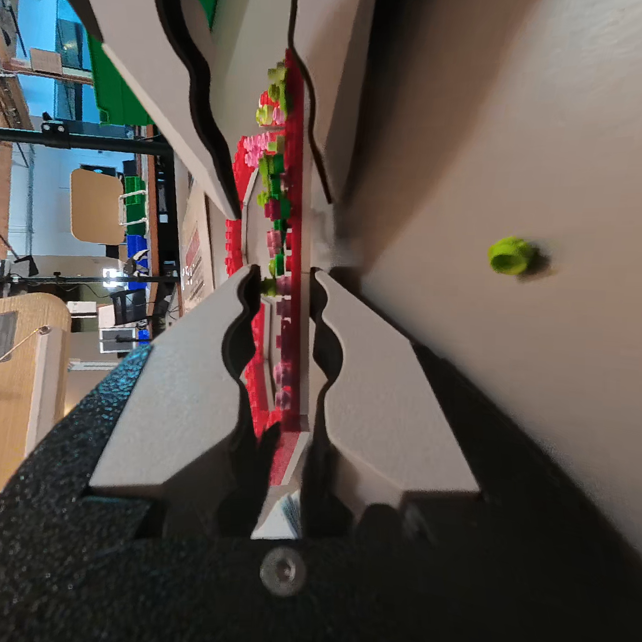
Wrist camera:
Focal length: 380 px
Query: From the camera, how far is the spot at (511, 237)? [m]
Result: 0.082
Query: Which sits in front relative to the camera, the spot at (263, 448) or the spot at (9, 346)?
Result: spot at (263, 448)
Query: distance from camera to the spot at (562, 26)? [m]
Result: 0.071
Query: Which has the larger distance to the camera, the spot at (19, 475) or the spot at (156, 299)?
Result: spot at (156, 299)
Query: Looking at this photo, what's the depth of the spot at (485, 276)? [m]
Result: 0.087
Query: Estimate the real-world distance between the spot at (562, 26) and the spot at (263, 448). [m]
Result: 0.125
